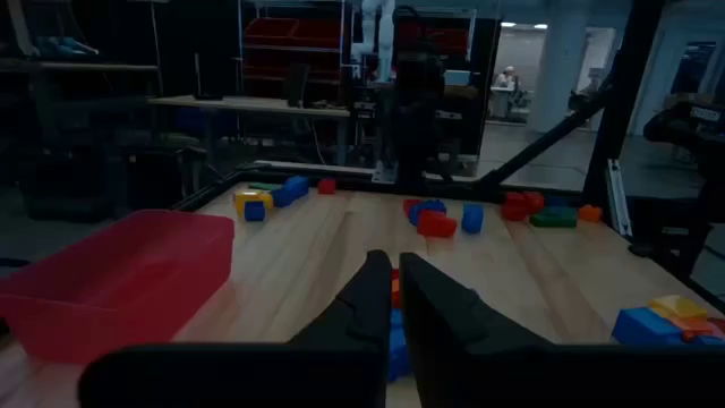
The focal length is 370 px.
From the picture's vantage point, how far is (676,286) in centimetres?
47.6

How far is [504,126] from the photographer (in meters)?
4.160

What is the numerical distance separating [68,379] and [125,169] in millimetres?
2440

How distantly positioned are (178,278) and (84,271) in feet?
0.415

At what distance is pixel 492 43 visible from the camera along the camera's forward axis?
3401mm

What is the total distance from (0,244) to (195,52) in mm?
2294

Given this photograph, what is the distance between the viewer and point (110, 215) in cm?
253.0

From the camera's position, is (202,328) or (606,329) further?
(606,329)

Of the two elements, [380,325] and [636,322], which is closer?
[380,325]

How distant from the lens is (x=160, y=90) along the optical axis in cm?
360.3

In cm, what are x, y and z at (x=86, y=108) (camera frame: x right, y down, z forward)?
(-229.9, -82.0, 299.4)

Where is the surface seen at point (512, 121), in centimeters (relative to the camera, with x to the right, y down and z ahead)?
(165.9, -96.6, 411.4)

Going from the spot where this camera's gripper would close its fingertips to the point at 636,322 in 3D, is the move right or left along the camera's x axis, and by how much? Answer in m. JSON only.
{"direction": "right", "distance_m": 0.248}

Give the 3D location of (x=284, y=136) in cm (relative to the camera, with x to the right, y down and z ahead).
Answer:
(-77.4, -68.5, 353.9)

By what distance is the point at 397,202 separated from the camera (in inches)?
28.44

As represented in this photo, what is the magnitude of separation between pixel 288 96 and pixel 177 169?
140.3 cm

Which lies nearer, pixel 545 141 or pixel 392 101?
pixel 392 101

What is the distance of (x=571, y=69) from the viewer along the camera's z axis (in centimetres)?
394.2

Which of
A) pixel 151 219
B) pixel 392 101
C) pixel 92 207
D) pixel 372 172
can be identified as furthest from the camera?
pixel 92 207

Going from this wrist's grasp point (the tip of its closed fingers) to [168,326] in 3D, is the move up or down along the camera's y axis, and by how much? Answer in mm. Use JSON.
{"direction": "down", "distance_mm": 88}

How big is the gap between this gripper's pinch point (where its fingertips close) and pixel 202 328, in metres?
0.311

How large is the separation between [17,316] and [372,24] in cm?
292.7

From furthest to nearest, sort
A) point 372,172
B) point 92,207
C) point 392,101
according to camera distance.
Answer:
point 92,207 → point 372,172 → point 392,101

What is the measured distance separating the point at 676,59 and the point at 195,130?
5253 mm

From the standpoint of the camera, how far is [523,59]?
3941 millimetres

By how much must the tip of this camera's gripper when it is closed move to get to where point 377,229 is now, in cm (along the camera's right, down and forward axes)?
(1.0, 1.6, 48.5)

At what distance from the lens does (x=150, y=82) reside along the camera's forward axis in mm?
3520
